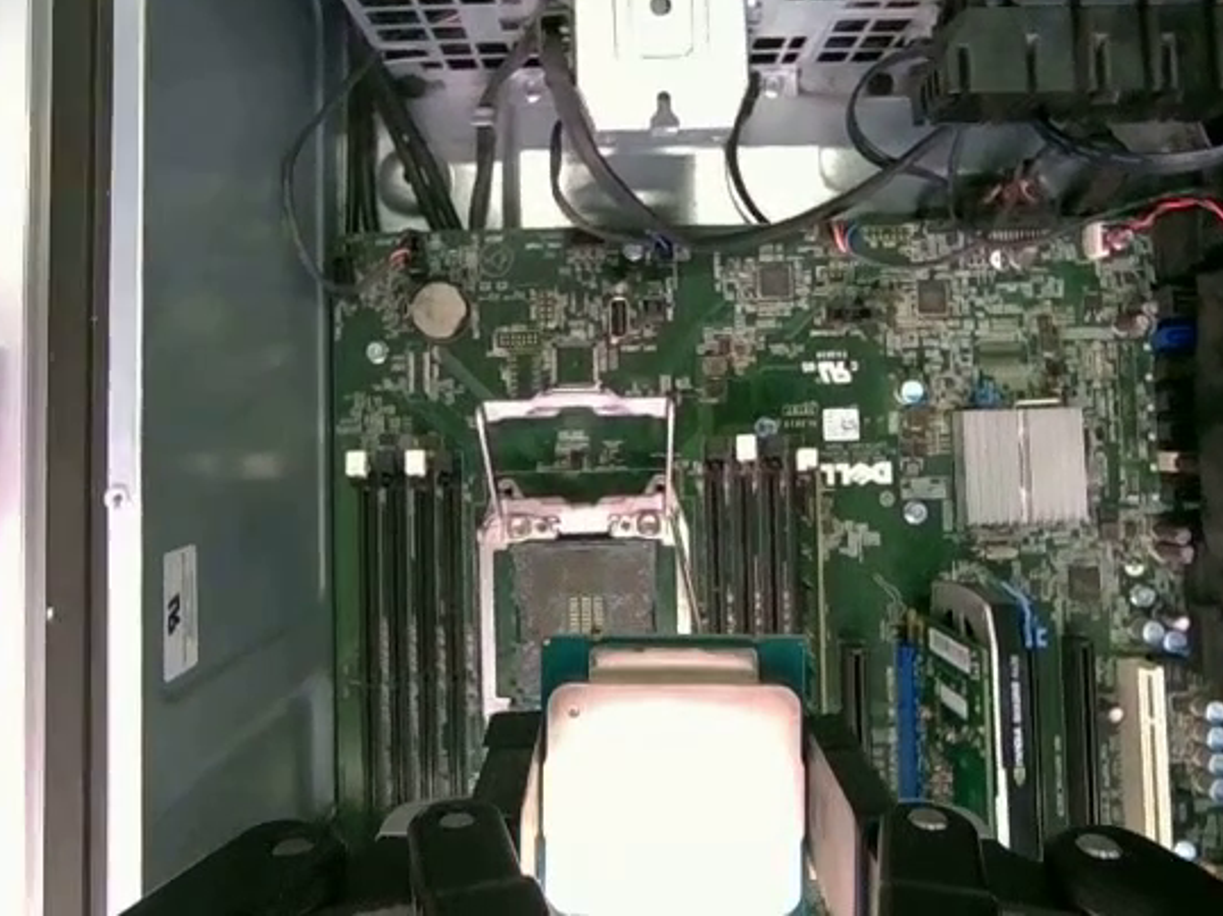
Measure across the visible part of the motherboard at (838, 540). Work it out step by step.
True span ≈ 30.4 cm
Opposite edges: (335, 540), (1176, 540)
Apparent span = 1176 - 335 = 841 px
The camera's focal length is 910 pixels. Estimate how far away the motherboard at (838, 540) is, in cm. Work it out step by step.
Depth = focal length × true span / apparent span = 910 × 30.4 / 841 = 32.9 cm
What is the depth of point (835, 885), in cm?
12.5
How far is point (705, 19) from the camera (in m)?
0.25
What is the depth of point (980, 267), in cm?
33.3
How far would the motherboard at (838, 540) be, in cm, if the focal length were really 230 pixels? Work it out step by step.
Depth = focal length × true span / apparent span = 230 × 30.4 / 841 = 8.3 cm
